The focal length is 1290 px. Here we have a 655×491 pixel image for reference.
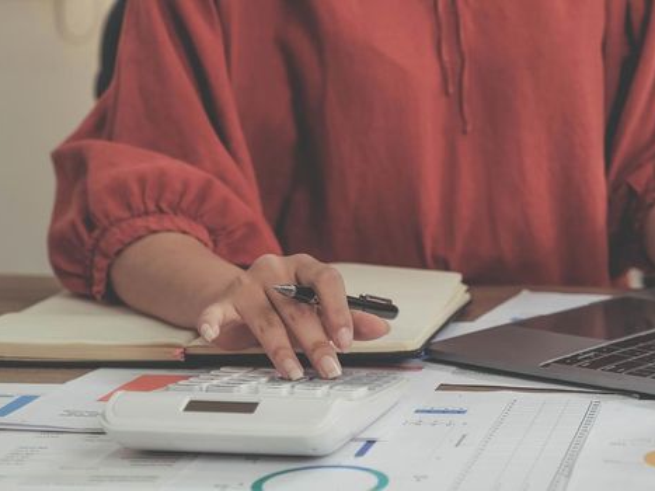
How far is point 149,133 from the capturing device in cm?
121

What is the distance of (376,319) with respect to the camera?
0.89 meters

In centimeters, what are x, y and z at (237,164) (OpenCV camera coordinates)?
(-9, -8, 124)

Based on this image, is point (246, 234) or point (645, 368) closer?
point (645, 368)

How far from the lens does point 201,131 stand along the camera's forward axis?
1200 mm

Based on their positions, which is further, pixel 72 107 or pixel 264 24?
pixel 72 107

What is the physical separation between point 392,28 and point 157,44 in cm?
23

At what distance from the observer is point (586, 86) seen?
4.34 ft

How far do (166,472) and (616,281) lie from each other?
871mm

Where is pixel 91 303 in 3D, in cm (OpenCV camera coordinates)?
(-21, 5, 116)

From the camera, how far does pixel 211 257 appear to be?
1072 millimetres

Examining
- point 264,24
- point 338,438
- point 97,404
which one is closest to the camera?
point 338,438

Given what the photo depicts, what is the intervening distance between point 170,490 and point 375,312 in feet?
0.93

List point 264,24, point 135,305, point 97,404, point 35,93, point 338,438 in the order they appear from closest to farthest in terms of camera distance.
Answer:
point 338,438 < point 97,404 < point 135,305 < point 264,24 < point 35,93

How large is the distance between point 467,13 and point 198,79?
0.28m

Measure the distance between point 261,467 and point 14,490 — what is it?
13 cm

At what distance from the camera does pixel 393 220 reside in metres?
1.32

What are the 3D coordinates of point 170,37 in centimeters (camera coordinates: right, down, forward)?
(-15, -20, 122)

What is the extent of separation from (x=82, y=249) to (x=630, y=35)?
630 mm

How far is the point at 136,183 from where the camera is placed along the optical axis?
1.11 metres

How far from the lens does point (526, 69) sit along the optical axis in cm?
130

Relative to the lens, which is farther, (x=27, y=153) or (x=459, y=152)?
(x=27, y=153)

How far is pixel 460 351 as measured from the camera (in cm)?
92
